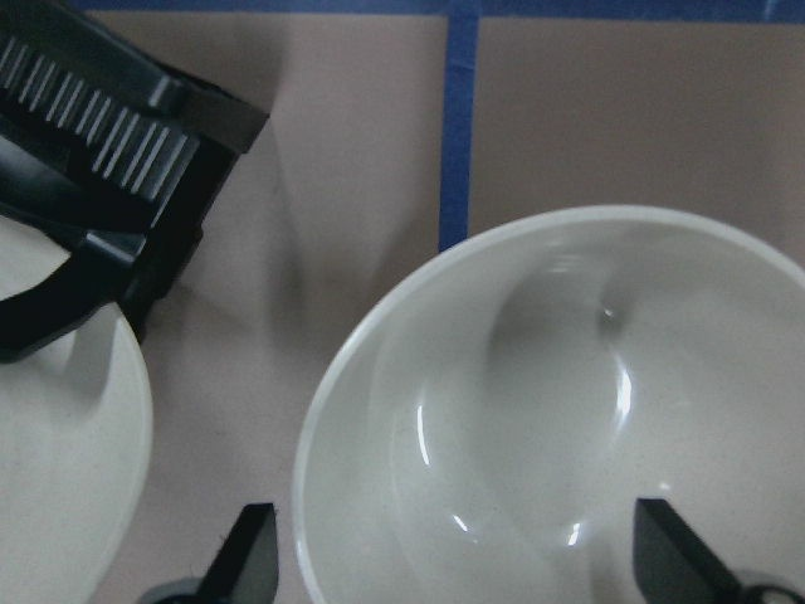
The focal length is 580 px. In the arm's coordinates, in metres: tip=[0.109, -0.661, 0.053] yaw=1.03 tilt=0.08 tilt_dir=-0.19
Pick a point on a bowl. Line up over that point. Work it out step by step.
Bowl: pixel (585, 361)
Spot straight below the gripper: (437, 438)
Error right in the picture: about 0.055 m
Error up in the picture: about 0.025 m
Picture right, in the arm's axes = (cos(yaw), sin(yaw)) = (cos(1.03), sin(1.03)) = (0.515, 0.857)
Picture up, in the arm's axes = (-sin(yaw), cos(yaw)) = (-0.857, 0.515)
Move = error right * picture right + error up * picture up = 0.055 * (0.515, 0.857) + 0.025 * (-0.857, 0.515) = (0.007, 0.060) m
New position = tip + move = (0.109, -0.661) + (0.007, 0.060) = (0.116, -0.601) m
Length of the move = sqrt(0.007^2 + 0.060^2) = 0.060 m
Already lined up (within 0.02 m)? 0.060 >= 0.02, so no
